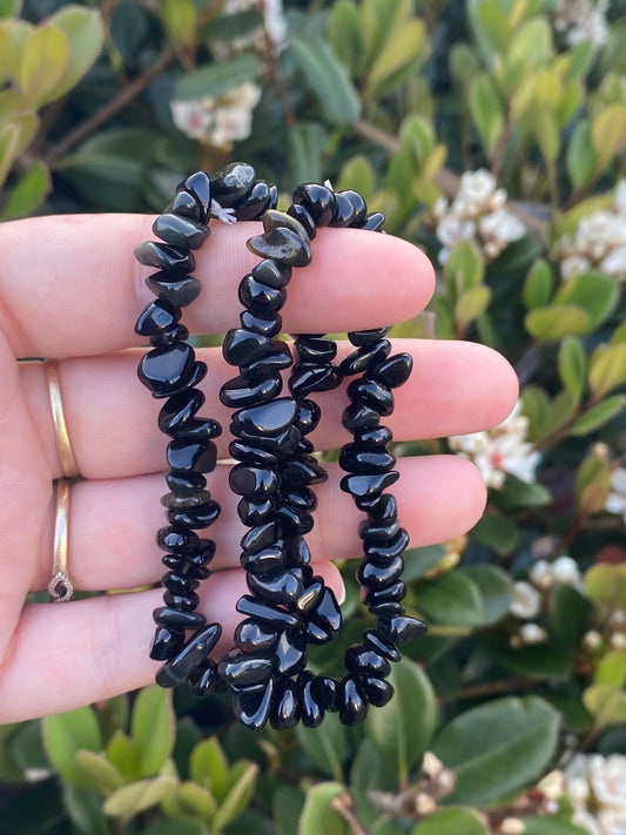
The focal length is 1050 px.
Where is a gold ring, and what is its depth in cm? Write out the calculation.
Location: (60, 546)
Edge pixels: (60, 601), (62, 478)
Apparent size = sqrt((62 - 60)**2 + (601 - 478)**2) = 123 px
Real size ~ 1.9 cm
Depth = focal length * real size / apparent size = 1050 * 1.9 / 123 = 16.2 cm
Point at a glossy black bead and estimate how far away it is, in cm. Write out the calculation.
Location: (189, 657)
Edge pixels: (161, 686), (220, 626)
Apparent size = sqrt((220 - 161)**2 + (686 - 626)**2) = 84 px
Real size ~ 1.2 cm
Depth = focal length * real size / apparent size = 1050 * 1.2 / 84 = 15.0 cm
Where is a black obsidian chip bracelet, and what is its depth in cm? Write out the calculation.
Location: (271, 464)
Edge pixels: (239, 163), (295, 722)
Apparent size = sqrt((295 - 239)**2 + (722 - 163)**2) = 562 px
Real size ~ 7.8 cm
Depth = focal length * real size / apparent size = 1050 * 7.8 / 562 = 14.6 cm
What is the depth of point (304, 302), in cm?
14.8
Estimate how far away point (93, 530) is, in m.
0.161
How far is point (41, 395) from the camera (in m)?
0.161
